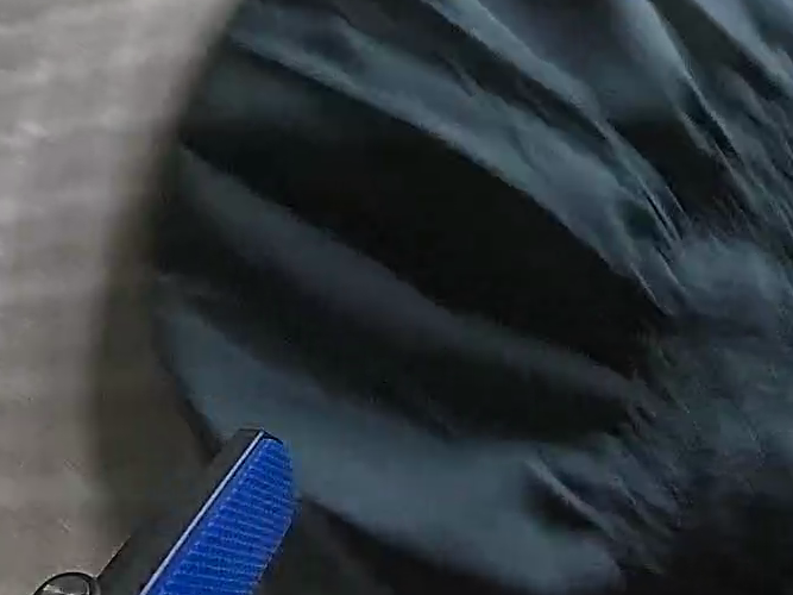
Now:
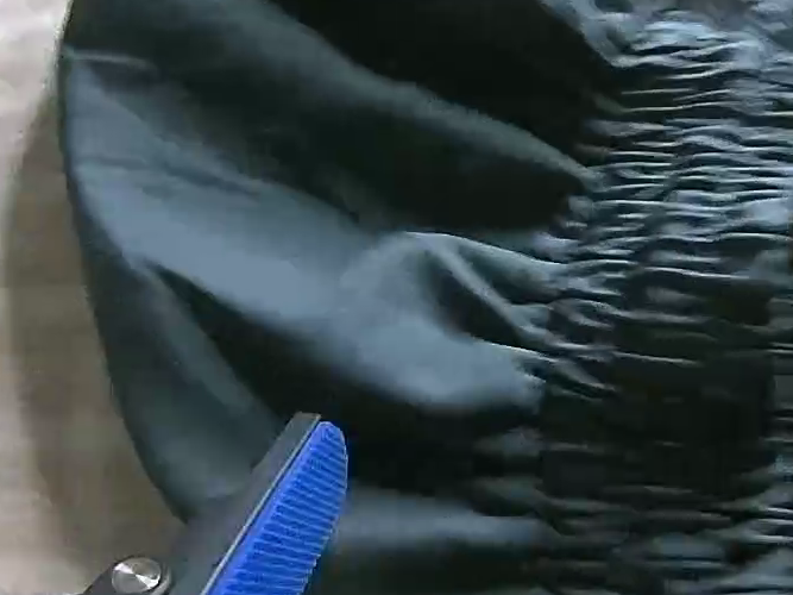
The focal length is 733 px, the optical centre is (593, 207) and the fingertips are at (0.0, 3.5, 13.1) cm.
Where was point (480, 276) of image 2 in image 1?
[558, 478]
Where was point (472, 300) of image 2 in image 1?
[554, 499]
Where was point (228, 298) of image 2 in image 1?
[351, 510]
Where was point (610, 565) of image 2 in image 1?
out of view
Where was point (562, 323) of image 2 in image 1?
[627, 509]
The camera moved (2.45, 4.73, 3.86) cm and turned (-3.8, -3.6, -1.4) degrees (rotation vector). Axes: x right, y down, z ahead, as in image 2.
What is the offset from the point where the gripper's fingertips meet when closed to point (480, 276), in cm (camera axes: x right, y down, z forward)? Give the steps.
Same point in image 1: (558, 478)
Lens distortion: too large to triangulate
Estimated depth ≈ 13.8 cm
Right of the camera = (x − centre x) × depth ÷ focal length = (480 − 593) × 13.8 ÷ 733 = -2.1 cm
Down from the camera = (y − centre y) × depth ÷ focal length = (276 − 207) × 13.8 ÷ 733 = 1.3 cm
Offset = (right, down, depth) − fingertips = (-2.1, 1.3, 13.8) − (0.0, 3.5, 13.1) = (-2.1, -2.2, 0.7) cm
Between the fingers? no
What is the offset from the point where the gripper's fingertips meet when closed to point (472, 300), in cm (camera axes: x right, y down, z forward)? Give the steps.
Same point in image 1: (554, 499)
Lens distortion: too large to triangulate
Estimated depth ≈ 13.5 cm
Right of the camera = (x − centre x) × depth ÷ focal length = (472 − 593) × 13.5 ÷ 733 = -2.2 cm
Down from the camera = (y − centre y) × depth ÷ focal length = (300 − 207) × 13.5 ÷ 733 = 1.7 cm
Offset = (right, down, depth) − fingertips = (-2.2, 1.7, 13.5) − (0.0, 3.5, 13.1) = (-2.2, -1.8, 0.4) cm
Between the fingers? maybe
